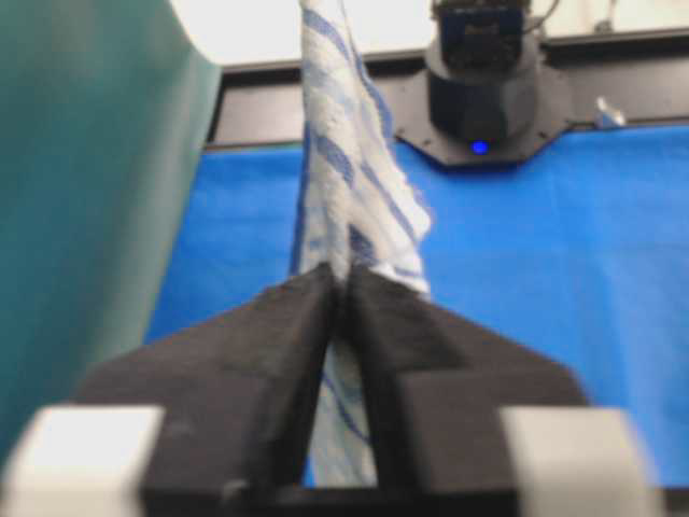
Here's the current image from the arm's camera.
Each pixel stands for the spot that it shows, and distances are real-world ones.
How far off is pixel (47, 131) from pixel (252, 72)? Answer: 0.428 m
Could you figure out which of pixel (404, 42) and pixel (540, 176) is farther away? Answer: pixel (404, 42)
Guess how far pixel (552, 350) is from the lens. Answer: 0.622 m
What's the camera's distance to pixel (47, 131)? Answer: 0.608 m
Estimate how far from the lens pixel (76, 282) is. Answer: 0.633 m
What's the straight distance from pixel (552, 350) over to pixel (510, 289)? Answer: 0.081 m
Pixel (510, 289) is how far from the camera? Answer: 0.678 m
Find the depth of pixel (252, 72). Answer: 0.984 m
